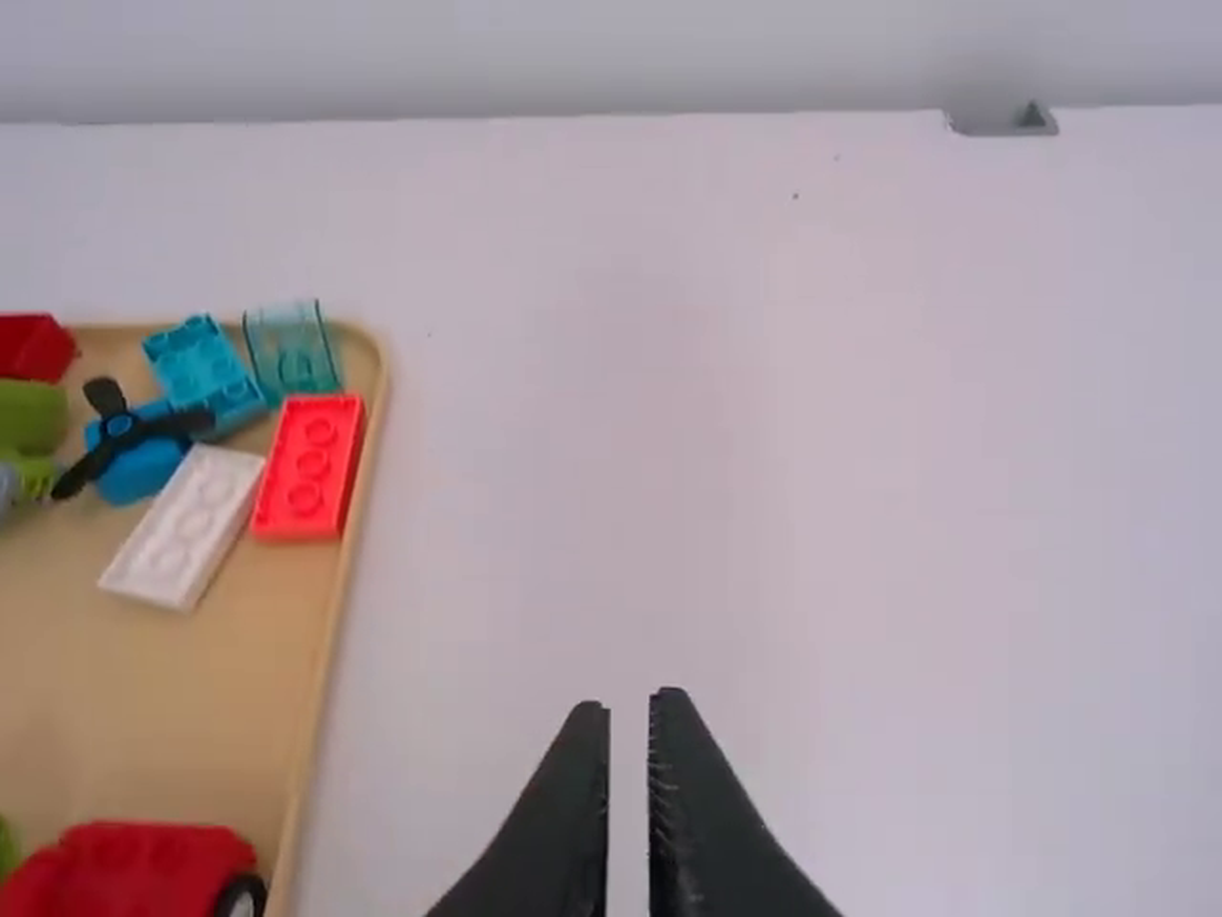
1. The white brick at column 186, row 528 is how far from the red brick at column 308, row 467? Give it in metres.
0.048
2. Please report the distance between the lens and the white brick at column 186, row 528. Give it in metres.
0.275
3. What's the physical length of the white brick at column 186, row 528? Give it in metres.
0.065
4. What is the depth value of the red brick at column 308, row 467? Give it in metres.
0.293
